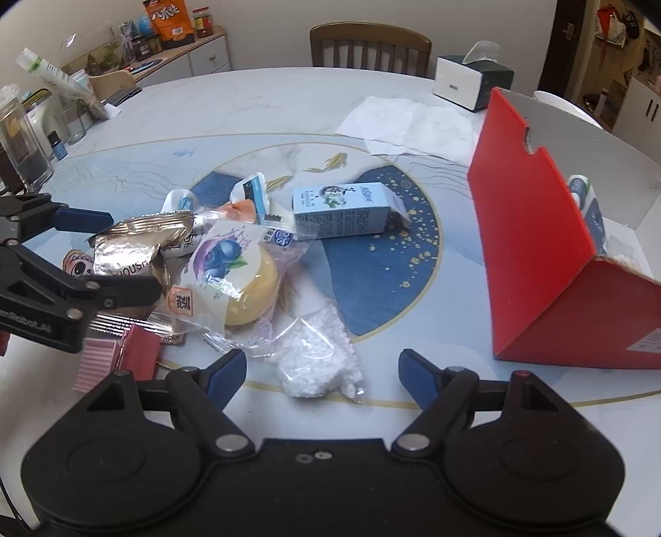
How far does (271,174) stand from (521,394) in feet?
0.937

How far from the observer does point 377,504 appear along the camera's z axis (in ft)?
0.133

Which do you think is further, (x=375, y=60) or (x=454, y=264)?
(x=375, y=60)

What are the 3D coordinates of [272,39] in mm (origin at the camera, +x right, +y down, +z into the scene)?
(-208, -959, 925)

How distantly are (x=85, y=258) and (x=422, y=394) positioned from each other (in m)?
0.251

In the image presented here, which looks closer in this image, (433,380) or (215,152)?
(433,380)

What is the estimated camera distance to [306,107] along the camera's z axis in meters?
0.389

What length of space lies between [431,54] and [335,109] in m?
0.891

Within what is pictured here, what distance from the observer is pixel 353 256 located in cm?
23.0

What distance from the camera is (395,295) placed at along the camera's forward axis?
0.689 ft

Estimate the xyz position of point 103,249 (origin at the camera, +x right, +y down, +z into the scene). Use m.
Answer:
(-0.158, -0.023, 0.178)

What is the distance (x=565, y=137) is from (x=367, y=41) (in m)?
0.999

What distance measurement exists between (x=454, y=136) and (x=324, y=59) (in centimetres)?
94.7

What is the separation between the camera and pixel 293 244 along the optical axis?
0.198 meters

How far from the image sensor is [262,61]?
1.011 m

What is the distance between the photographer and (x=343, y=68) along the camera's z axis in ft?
1.645

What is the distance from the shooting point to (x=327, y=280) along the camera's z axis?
218 millimetres

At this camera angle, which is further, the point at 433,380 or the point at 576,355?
the point at 576,355

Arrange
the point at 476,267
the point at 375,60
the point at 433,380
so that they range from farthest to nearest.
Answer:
the point at 375,60
the point at 476,267
the point at 433,380

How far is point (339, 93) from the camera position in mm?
418

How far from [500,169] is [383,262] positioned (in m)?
0.121

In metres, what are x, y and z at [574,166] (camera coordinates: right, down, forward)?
(0.268, -0.124, 0.231)

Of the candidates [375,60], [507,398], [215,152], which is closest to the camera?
[507,398]
